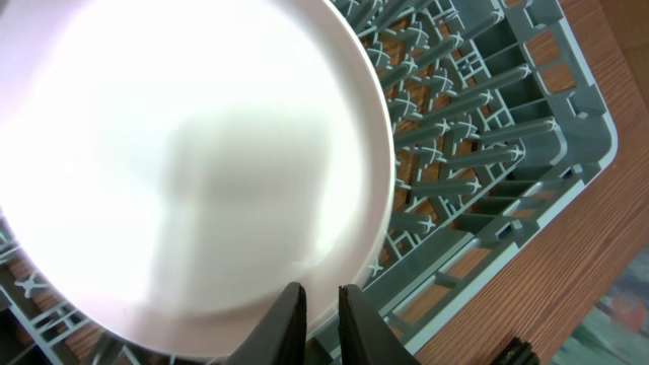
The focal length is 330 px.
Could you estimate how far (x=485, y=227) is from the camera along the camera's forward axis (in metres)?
0.29

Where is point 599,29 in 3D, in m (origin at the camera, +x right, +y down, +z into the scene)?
(0.393, -0.214, 0.462)

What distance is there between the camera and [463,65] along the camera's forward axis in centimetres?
34.9

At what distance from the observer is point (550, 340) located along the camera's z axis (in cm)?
39.4

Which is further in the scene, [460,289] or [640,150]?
[640,150]

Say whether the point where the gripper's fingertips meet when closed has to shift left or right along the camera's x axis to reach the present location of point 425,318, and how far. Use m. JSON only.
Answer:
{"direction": "right", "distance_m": 0.073}

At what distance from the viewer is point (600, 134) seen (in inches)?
11.95

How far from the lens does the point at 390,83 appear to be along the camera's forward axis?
0.862ft

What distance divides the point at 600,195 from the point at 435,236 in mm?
296

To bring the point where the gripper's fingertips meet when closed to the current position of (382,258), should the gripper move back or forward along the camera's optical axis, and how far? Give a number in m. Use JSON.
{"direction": "forward", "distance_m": 0.224}

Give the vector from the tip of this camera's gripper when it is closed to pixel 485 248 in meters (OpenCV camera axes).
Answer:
(0.142, 0.024, 0.189)

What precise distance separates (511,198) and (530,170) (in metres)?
0.06

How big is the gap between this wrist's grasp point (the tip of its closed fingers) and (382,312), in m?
0.18

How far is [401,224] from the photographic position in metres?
0.26

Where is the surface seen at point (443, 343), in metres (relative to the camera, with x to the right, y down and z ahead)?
(0.128, 0.170, 0.343)

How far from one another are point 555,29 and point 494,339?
1.054 ft

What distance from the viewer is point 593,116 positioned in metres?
0.30

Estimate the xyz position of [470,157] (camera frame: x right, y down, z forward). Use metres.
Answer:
(0.141, -0.022, 0.312)

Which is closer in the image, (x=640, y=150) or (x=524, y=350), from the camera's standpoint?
(x=524, y=350)

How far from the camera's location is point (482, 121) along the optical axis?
1.164 ft

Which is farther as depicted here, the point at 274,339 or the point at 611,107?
the point at 611,107

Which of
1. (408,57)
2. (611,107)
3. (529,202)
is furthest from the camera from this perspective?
(611,107)

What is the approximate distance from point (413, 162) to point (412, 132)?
0.185 feet

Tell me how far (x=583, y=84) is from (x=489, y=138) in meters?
0.09

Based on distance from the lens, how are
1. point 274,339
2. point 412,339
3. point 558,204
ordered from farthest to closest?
point 558,204 > point 412,339 > point 274,339

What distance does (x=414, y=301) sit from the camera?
0.851 ft

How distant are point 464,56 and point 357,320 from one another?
36.2 centimetres
